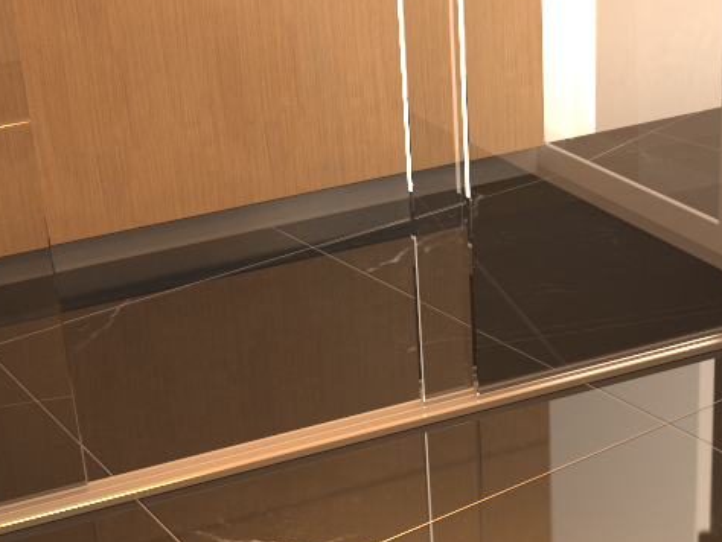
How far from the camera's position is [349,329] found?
335cm

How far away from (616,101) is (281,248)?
52.1 inches

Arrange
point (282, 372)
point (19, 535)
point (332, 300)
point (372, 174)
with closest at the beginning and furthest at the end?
1. point (19, 535)
2. point (282, 372)
3. point (332, 300)
4. point (372, 174)

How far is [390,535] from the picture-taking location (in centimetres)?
252

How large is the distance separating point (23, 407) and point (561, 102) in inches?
48.3

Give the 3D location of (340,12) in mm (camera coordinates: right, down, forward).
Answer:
(-59, -737, 3860)

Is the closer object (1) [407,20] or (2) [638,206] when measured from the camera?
(1) [407,20]

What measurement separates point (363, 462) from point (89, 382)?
77 centimetres

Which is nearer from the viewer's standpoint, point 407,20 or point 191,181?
point 407,20

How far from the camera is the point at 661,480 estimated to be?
2646mm

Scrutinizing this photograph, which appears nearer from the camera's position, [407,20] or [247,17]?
[407,20]

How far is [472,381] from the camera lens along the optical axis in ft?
9.69

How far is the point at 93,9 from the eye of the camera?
11.7 feet

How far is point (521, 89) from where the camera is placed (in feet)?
8.95

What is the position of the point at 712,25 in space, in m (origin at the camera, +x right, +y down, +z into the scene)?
(0.71, -0.50, 2.86)

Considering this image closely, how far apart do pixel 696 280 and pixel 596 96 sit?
524 millimetres

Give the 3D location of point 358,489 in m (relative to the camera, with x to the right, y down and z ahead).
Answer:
(-0.01, 0.43, 2.67)

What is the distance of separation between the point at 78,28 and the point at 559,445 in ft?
5.63

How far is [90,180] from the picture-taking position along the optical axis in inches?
146

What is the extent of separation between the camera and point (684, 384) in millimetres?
2997

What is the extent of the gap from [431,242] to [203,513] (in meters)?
0.72

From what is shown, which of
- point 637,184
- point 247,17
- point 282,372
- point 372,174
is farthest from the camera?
point 372,174

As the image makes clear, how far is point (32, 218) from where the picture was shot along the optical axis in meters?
2.43
